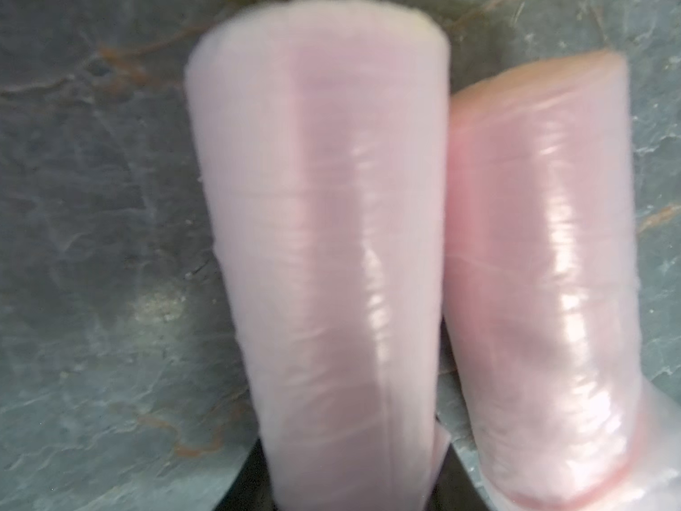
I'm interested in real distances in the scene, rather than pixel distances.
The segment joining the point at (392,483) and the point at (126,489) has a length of 0.088 m.
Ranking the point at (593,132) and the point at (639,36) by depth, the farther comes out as the point at (639,36).
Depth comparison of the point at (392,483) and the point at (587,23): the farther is the point at (587,23).
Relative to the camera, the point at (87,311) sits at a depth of 0.082 m.
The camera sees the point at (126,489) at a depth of 0.097 m.
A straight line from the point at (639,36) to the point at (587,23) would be 0.025 m long.
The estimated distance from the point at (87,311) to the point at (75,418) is 0.031 m.
